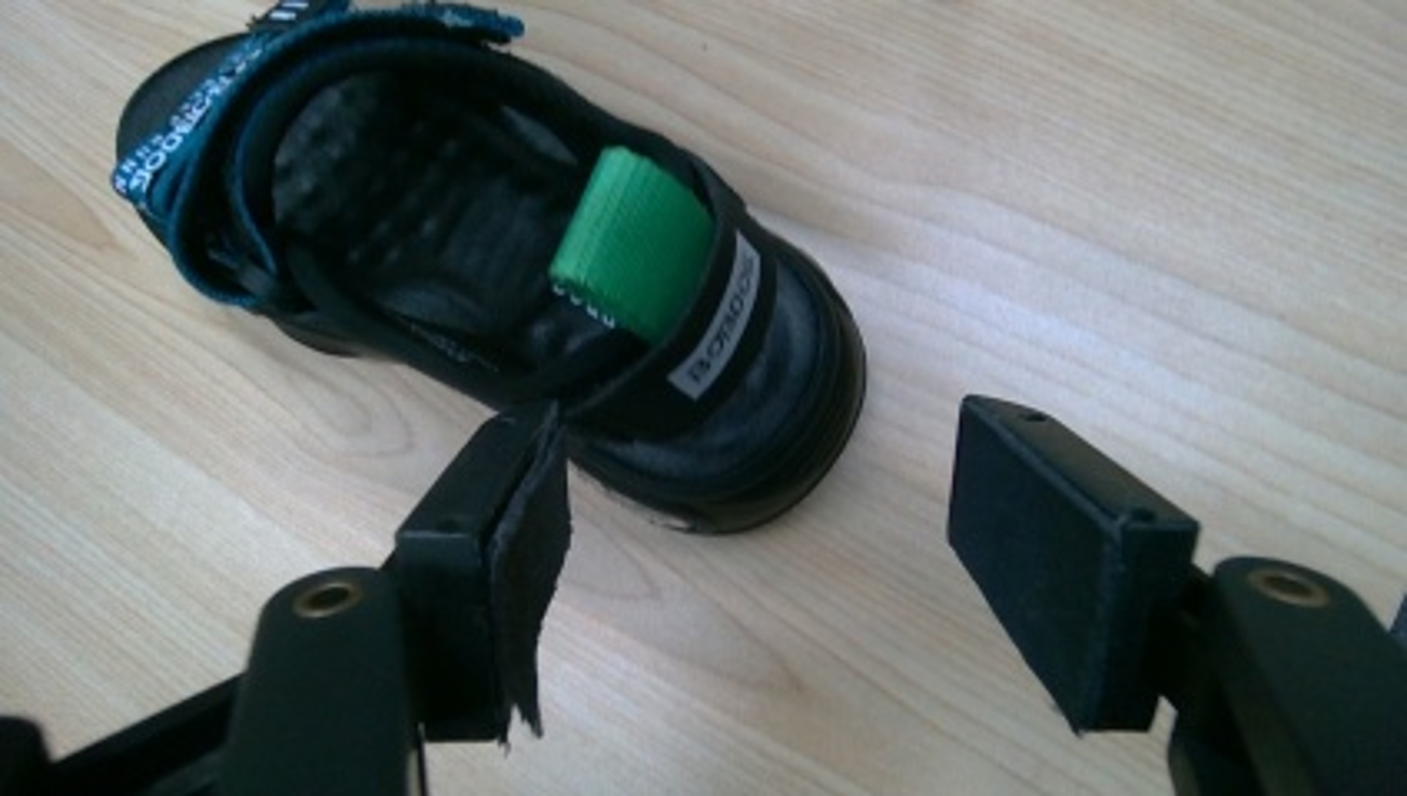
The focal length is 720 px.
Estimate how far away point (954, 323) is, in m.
0.177
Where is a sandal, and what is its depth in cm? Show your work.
Position in the image: (389, 190)
Opposite edges: (168, 65), (861, 400)
Apparent size = √((861 − 168)² + (400 − 65)²) = 770 px
Real size ≈ 17.5 cm
Depth = focal length × real size ÷ apparent size = 720 × 17.5 ÷ 770 = 16.4 cm
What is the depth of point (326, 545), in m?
0.186
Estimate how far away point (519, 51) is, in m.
0.210
